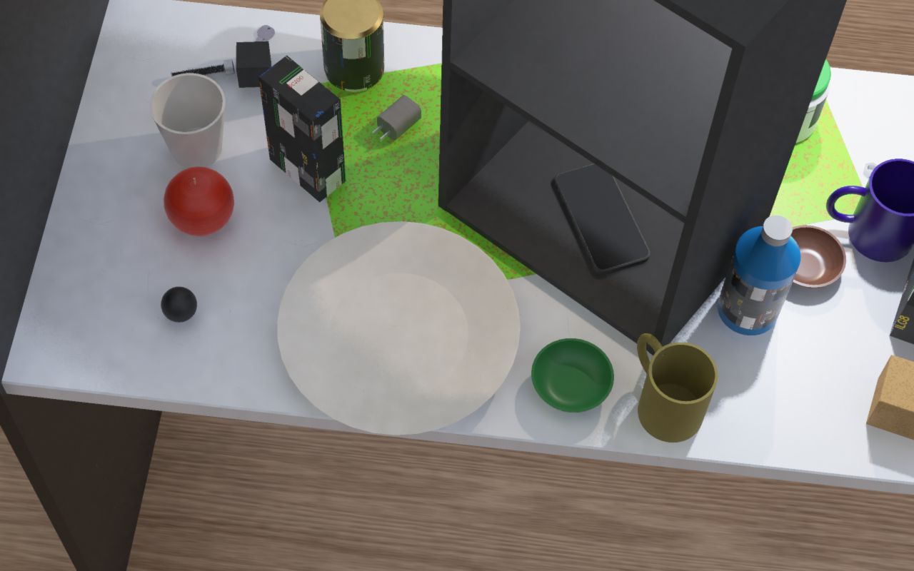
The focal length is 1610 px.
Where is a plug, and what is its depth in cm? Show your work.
Position in the image: (398, 118)
Opposite edges: (382, 131), (416, 102)
Span in pixels = √((416 - 382)² + (131 - 102)²) = 45 px
Real span ≈ 5.3 cm
Depth = focal length · real span / span in pixels = 1610 · 5.3 / 45 = 189.6 cm
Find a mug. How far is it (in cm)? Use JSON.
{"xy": [876, 220], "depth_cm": 179.7}
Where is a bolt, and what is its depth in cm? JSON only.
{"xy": [210, 70], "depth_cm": 195.5}
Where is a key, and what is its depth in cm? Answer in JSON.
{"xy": [265, 33], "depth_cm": 199.6}
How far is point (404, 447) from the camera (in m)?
2.579
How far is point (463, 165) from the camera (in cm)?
183.4
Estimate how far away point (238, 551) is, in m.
2.485
